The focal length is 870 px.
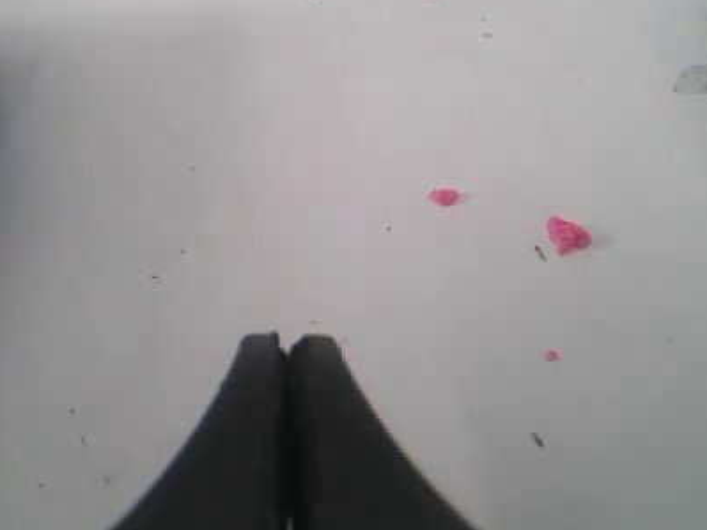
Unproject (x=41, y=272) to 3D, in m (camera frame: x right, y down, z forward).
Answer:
(-0.120, 0.003, 0.330)

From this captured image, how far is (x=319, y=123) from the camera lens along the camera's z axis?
0.383m

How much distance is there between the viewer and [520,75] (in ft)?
1.307

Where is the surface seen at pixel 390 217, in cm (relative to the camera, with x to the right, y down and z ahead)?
(1.4, -1.9, 34.1)

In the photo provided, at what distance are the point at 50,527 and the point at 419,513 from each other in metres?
0.213

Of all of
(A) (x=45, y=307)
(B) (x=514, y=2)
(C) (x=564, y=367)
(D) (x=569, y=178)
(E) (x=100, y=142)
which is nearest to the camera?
(C) (x=564, y=367)

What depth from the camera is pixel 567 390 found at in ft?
0.937

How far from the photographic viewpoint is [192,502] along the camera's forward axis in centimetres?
7.8

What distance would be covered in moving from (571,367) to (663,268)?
56 mm

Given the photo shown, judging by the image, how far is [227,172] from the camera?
363 mm

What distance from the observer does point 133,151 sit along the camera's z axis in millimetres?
376

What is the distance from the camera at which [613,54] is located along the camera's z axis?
0.405m

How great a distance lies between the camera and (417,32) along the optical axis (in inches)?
16.82

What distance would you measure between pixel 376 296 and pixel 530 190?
80mm

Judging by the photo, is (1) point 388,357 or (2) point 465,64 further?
(2) point 465,64

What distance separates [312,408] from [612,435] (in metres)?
0.199

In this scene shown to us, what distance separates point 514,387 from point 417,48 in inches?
7.63

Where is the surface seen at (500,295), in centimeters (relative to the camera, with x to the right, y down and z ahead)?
(5.1, 1.0, 31.2)

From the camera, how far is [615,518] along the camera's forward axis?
25.8 cm

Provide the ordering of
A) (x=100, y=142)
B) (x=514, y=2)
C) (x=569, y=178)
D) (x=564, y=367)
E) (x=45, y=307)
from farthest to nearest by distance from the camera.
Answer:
1. (x=514, y=2)
2. (x=100, y=142)
3. (x=569, y=178)
4. (x=45, y=307)
5. (x=564, y=367)

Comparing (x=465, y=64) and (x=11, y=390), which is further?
(x=465, y=64)

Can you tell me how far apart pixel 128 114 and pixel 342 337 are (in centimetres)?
16.7

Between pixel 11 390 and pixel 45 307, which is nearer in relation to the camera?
pixel 11 390
